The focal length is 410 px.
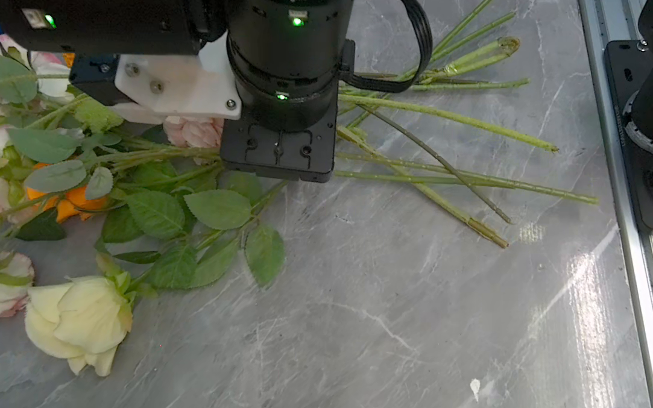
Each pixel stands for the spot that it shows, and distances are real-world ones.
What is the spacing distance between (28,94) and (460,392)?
47.7 centimetres

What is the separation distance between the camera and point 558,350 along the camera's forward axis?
27.6 cm

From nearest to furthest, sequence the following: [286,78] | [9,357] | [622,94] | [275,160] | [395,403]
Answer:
[286,78] → [275,160] → [395,403] → [622,94] → [9,357]

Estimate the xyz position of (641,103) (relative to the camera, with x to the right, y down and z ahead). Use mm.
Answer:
(267, -81, 298)

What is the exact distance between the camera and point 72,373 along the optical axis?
375 millimetres

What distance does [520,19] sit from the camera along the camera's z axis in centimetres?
41.9

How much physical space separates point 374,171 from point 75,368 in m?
0.27

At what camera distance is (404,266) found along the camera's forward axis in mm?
336

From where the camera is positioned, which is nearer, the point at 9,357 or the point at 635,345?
the point at 635,345

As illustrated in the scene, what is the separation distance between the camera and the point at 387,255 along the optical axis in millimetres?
344

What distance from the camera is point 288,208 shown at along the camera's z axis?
0.39 metres

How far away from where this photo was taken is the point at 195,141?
40.5 centimetres

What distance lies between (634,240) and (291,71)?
0.30 metres

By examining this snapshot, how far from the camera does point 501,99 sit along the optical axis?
15.02 inches

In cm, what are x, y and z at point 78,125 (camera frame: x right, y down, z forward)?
(-23.8, -7.4, 46.4)

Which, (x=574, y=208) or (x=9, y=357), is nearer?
(x=574, y=208)

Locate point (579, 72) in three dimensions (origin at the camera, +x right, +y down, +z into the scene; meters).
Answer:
(0.257, -0.126, 0.371)

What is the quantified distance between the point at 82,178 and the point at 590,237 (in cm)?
43.6

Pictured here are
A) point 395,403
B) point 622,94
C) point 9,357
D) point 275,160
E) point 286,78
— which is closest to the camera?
point 286,78

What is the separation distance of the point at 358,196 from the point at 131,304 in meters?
0.20

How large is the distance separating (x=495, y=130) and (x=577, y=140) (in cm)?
7.8

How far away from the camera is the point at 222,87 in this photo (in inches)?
10.12

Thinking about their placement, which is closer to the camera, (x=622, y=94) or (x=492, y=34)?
(x=622, y=94)
